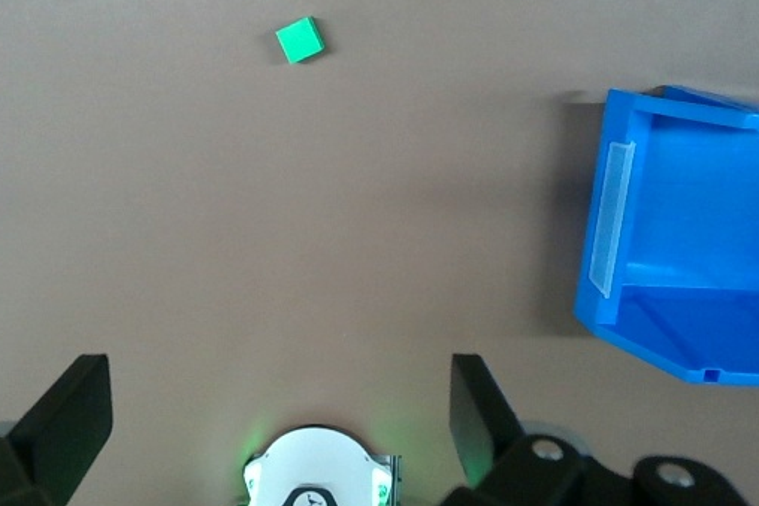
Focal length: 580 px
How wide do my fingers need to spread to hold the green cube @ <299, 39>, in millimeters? 37 mm
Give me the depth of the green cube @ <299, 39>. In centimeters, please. 57 cm
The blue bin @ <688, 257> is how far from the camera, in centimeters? 63 cm
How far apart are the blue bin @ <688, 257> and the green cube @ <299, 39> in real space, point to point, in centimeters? 48 cm
